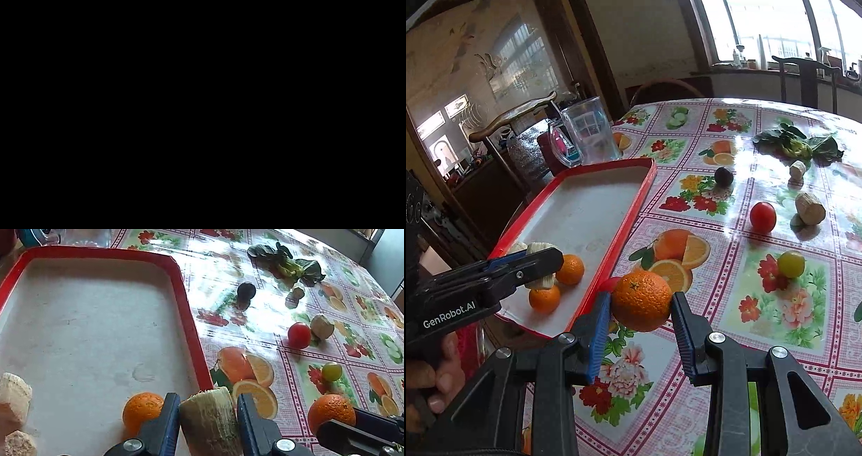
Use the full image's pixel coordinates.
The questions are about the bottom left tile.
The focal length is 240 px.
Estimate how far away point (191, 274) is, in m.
0.348
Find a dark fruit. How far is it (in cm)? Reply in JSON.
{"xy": [245, 291], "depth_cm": 33.1}
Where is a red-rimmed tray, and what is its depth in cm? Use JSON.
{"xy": [103, 322], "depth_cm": 22.8}
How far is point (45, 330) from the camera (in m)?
0.197
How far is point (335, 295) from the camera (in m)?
0.466
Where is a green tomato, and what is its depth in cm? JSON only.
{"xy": [332, 371], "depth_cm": 26.5}
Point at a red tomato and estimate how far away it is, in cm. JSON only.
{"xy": [299, 334], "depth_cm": 28.9}
